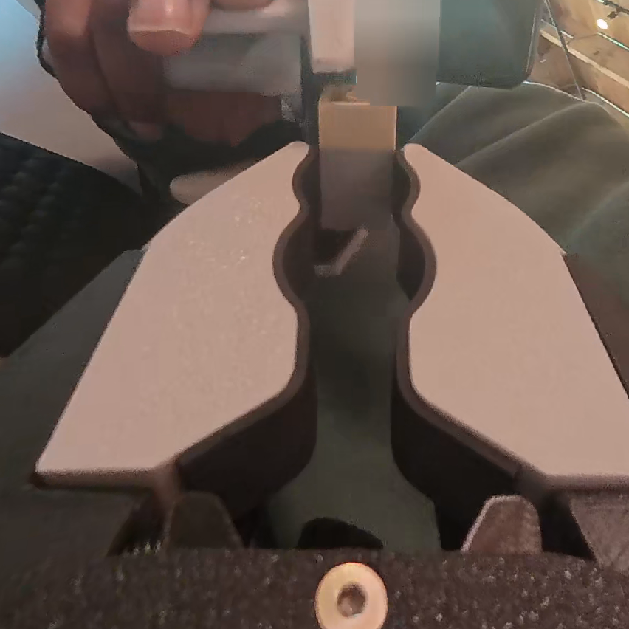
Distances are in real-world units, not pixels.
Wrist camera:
Operator: distance from the spot at pixel (286, 448) to the spot at pixel (190, 382)?
Robot: About 1.4 centimetres, straight-line.
Operator: What is the depth value of the spot at pixel (128, 381)?
Robot: It's 7.7 centimetres away.
Operator: What is the distance between the camera and the spot at pixel (286, 448)?
Robot: It's 7.7 centimetres away.
